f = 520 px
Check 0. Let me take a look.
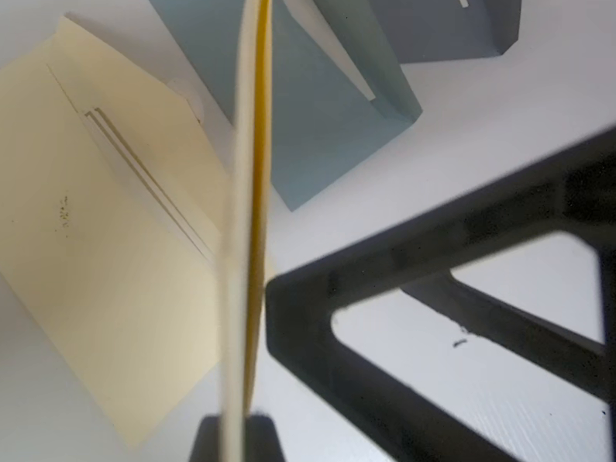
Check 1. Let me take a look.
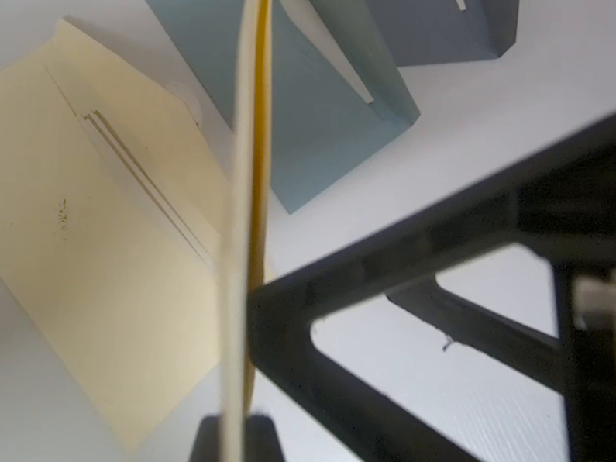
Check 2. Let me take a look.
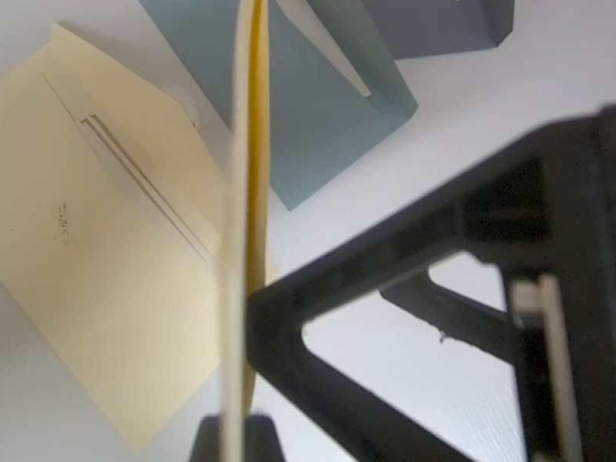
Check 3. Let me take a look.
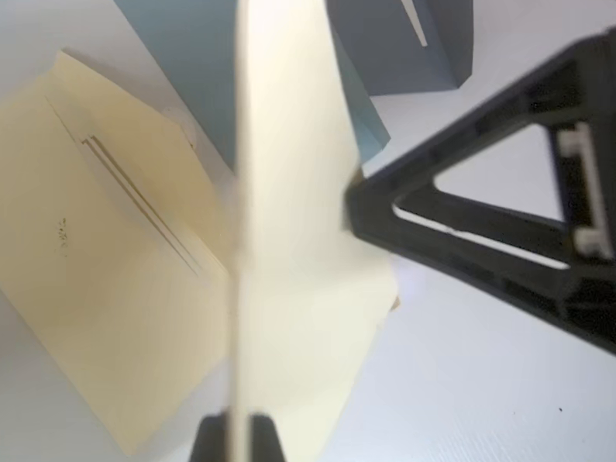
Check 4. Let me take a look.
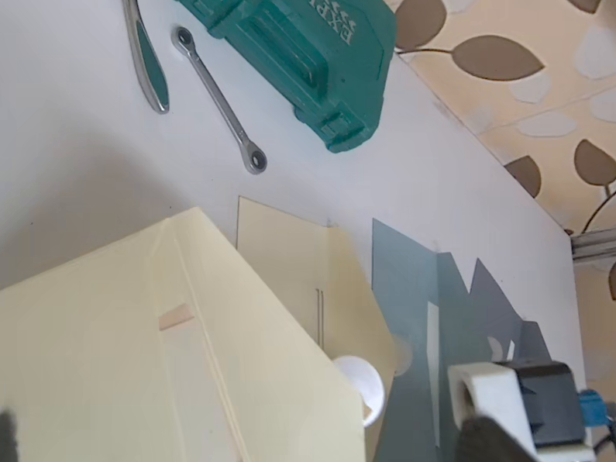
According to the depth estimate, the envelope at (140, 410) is 25.1 cm from the camera.
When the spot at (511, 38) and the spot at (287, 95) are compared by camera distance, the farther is the spot at (511, 38).
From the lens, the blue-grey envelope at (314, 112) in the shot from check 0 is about 35.0 cm away.
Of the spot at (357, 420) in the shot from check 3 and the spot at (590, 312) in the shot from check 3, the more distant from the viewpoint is the spot at (357, 420) in the shot from check 3.
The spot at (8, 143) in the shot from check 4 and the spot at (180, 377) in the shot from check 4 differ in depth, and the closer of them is the spot at (180, 377) in the shot from check 4.
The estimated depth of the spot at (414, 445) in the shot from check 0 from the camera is 9.9 cm.
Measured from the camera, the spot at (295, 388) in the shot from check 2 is 11.5 cm away.
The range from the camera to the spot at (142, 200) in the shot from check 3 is 33.4 cm.
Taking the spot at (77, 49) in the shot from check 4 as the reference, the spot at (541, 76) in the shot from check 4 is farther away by 37.4 cm.
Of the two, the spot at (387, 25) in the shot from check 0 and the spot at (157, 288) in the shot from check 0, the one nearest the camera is the spot at (157, 288) in the shot from check 0.
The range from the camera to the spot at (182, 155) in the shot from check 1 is 32.1 cm.
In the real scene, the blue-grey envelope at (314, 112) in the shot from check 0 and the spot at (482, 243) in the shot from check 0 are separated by 26.9 cm, point to point.
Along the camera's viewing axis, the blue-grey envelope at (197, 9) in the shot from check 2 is 34.5 cm out.
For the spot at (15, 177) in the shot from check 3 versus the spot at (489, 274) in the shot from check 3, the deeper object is the spot at (15, 177) in the shot from check 3.
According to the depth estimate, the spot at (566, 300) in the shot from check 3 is 13.4 cm from the camera.
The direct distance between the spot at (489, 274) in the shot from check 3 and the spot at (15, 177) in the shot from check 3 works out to 28.9 cm.
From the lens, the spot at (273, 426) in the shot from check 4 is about 25.7 cm away.
